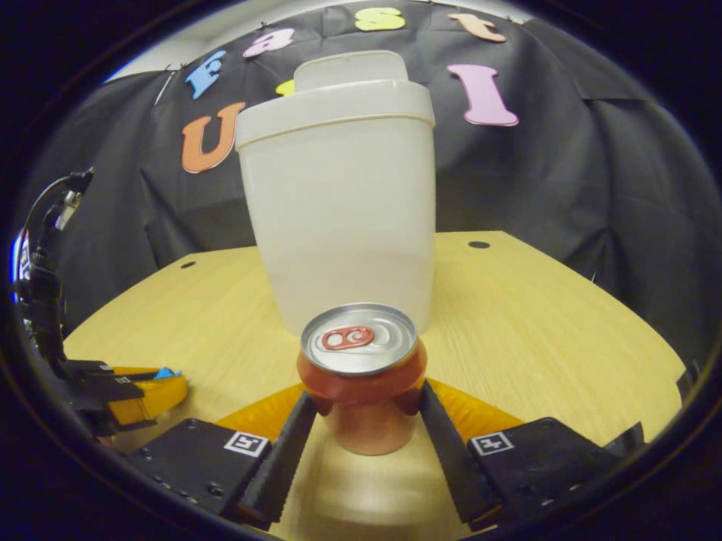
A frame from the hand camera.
Which is closer: the can at pixel (x=362, y=376), the bin at pixel (x=342, y=195)?
The can, it seems.

Which is closer: the surface at (x=359, y=183), the surface at (x=206, y=219)?
The surface at (x=359, y=183), it seems.

Which is closer: the surface at (x=364, y=114), the surface at (x=238, y=364)?
The surface at (x=364, y=114), it seems.

Which is closer: the surface at (x=380, y=116), the surface at (x=290, y=425)?
The surface at (x=290, y=425), it seems.

In this photo, does the surface at (x=228, y=225) lie less than 100 centimetres from the point the shot was taken from? True or false?
true

distance the can at pixel (x=362, y=376) and the bin at pixel (x=342, y=195)
Best guess: 16.4 centimetres.

